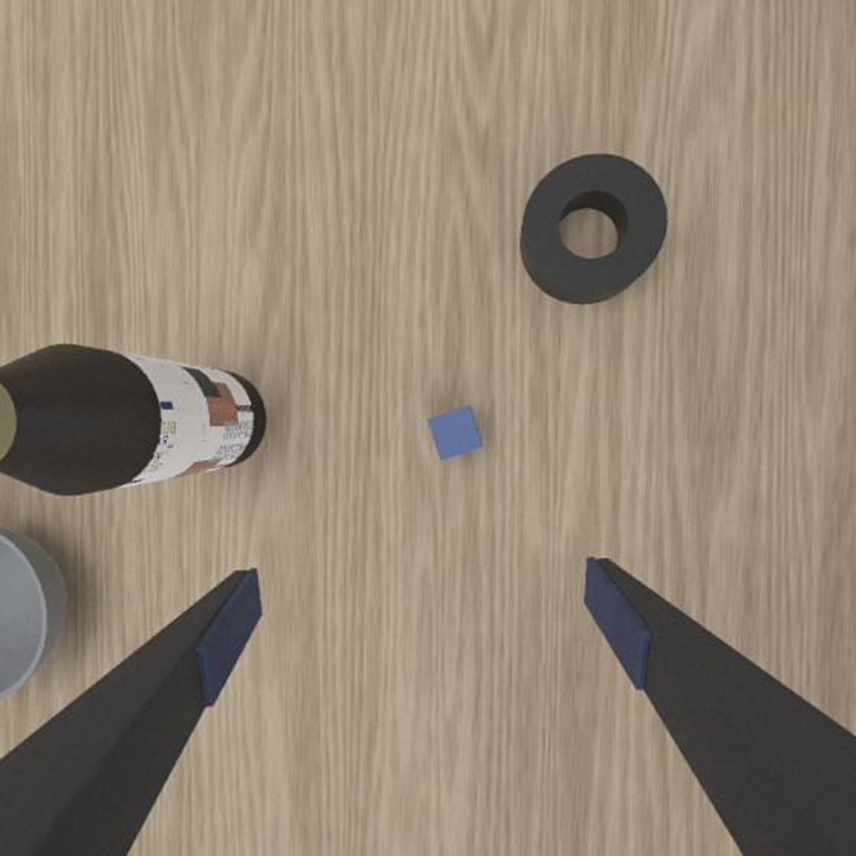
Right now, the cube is 0.100m from the gripper tips.
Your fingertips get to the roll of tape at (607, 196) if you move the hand 0.090m to the right, 0.136m up and 0.112m forward.
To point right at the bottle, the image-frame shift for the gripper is up.
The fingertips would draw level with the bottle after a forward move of 0.038m.
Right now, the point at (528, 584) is 0.125m from the gripper tips.
